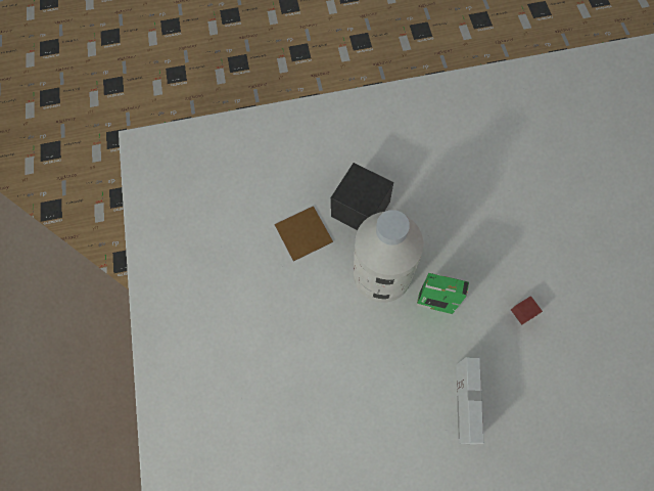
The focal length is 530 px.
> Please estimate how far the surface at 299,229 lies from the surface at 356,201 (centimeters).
8.5 cm
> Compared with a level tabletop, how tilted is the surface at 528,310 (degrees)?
1 deg
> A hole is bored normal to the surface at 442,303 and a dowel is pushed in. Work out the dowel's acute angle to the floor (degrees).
0 deg
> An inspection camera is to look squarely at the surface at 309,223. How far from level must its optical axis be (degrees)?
90 deg
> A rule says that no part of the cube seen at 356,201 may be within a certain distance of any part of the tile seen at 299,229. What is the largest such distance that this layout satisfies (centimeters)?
1.3 cm
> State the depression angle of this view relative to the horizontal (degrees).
69 deg
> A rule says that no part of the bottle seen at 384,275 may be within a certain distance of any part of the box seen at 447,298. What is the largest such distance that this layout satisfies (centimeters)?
1.3 cm
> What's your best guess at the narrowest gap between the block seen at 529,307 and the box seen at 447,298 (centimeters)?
6.3 cm
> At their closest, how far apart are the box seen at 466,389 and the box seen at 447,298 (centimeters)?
5.7 cm
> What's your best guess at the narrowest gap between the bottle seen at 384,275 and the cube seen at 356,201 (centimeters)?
1.5 cm
